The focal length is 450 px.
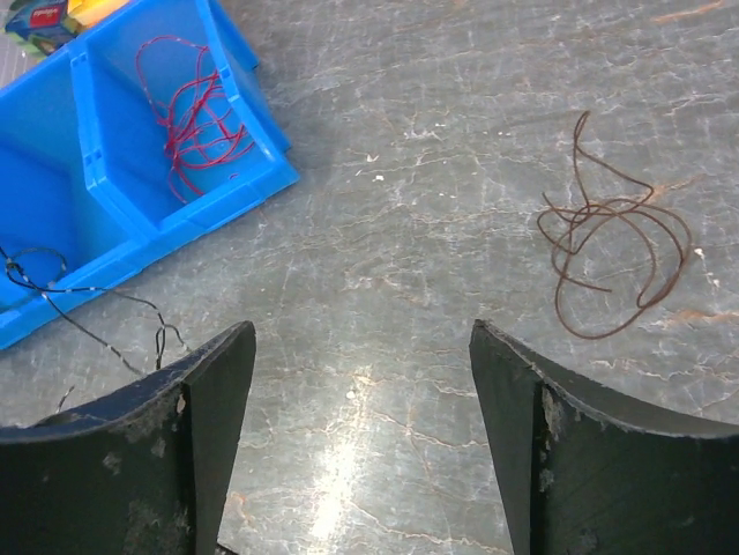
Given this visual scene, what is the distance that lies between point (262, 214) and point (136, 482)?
40.9 centimetres

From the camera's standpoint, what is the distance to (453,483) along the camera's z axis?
0.334m

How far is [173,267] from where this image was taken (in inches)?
18.92

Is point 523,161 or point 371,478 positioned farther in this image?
point 523,161

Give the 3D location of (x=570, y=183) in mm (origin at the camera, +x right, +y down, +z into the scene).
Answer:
(169, -79, 374)

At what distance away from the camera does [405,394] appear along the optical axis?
1.197ft

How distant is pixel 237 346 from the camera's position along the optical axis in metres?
0.130

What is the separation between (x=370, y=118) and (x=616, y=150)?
0.749ft

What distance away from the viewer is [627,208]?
1.159ft

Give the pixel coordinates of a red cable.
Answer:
(191, 110)

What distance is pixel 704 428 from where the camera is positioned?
0.064 m

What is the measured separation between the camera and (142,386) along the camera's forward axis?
0.307ft

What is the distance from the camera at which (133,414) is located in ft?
0.254

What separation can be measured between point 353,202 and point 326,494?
0.843 feet

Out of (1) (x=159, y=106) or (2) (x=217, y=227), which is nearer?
(2) (x=217, y=227)

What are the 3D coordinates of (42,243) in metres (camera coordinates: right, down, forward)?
(-0.355, -0.038, 0.487)

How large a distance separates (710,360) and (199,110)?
0.554 meters

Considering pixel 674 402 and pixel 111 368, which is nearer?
pixel 674 402

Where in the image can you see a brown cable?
[612, 250]

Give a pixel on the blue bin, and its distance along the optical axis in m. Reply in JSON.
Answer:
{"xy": [110, 204], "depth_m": 0.403}
